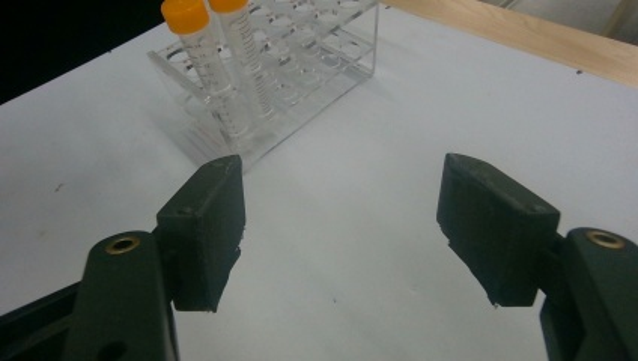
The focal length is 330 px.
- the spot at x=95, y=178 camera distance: 10.2 inches
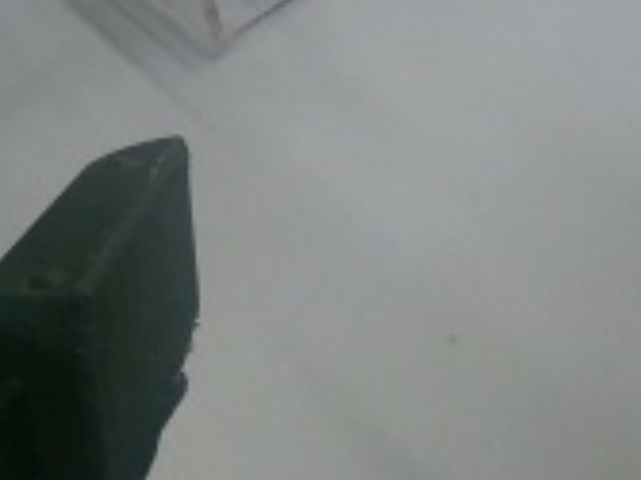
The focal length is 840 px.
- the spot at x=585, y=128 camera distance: 8.8 inches
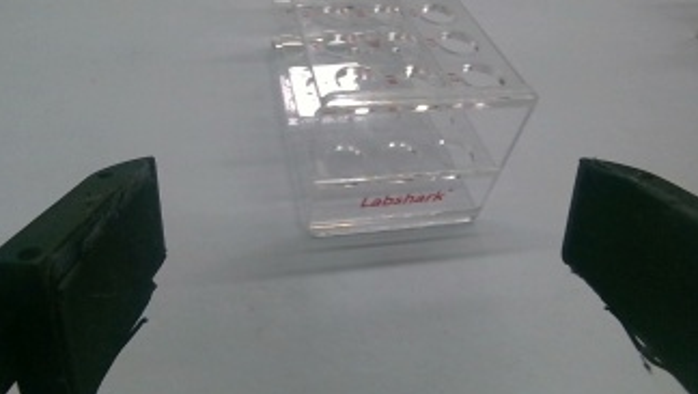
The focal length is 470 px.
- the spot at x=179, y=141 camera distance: 9.2 inches
